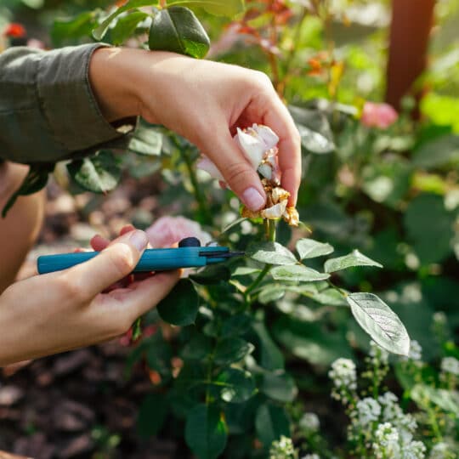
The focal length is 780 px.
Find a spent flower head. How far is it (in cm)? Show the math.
Position in the image: (267, 169)
Opposite edges: (238, 127), (291, 225)
Apparent span = √((291 - 238)² + (225 - 127)²) = 111 px
Actual span ≈ 8.9 cm
Distance = focal length × actual span / apparent span = 780 × 8.9 / 111 = 62.5 cm
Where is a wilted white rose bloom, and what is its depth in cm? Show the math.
Position in the image: (252, 150)
Opposite edges: (200, 168), (278, 140)
Apparent span = √((278 - 200)² + (168 - 140)²) = 83 px
Actual span ≈ 6.7 cm
Distance = focal length × actual span / apparent span = 780 × 6.7 / 83 = 63.0 cm
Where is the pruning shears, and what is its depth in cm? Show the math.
Position in the image: (149, 257)
Opposite edges: (36, 263), (244, 252)
Apparent span = √((244 - 36)² + (263 - 252)²) = 208 px
Actual span ≈ 17.2 cm
Distance = focal length × actual span / apparent span = 780 × 17.2 / 208 = 64.5 cm
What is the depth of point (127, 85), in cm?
68.6
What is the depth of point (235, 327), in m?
0.768
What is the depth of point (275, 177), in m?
0.646
